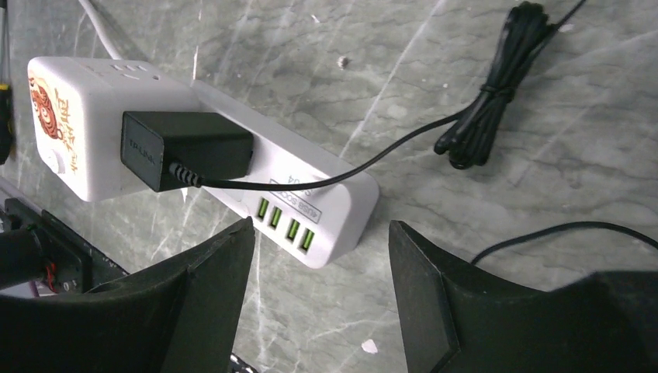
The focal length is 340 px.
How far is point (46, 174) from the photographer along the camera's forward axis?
38.8 centimetres

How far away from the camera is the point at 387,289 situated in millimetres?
184

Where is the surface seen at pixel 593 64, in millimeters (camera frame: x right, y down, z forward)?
(97, -46, 126)

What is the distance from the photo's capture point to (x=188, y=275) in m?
0.09

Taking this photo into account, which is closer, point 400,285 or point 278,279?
point 400,285

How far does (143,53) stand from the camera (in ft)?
0.86

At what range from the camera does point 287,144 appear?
0.17 m

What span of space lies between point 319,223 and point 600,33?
0.14 metres

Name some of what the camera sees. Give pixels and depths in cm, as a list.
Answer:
- black plug (186, 148): 13.9 cm
- white socket strip (326, 210): 16.0 cm

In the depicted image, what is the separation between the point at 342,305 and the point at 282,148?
10.1 cm

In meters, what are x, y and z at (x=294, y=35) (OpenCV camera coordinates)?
(-0.023, -0.084, 0.190)

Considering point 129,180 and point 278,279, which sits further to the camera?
point 278,279

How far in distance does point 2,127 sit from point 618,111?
585 mm

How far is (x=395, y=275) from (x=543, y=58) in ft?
0.34

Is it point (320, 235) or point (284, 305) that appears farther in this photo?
point (284, 305)

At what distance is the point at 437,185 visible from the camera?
0.532ft

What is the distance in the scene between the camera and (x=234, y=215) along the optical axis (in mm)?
237

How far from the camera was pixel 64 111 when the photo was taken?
146mm
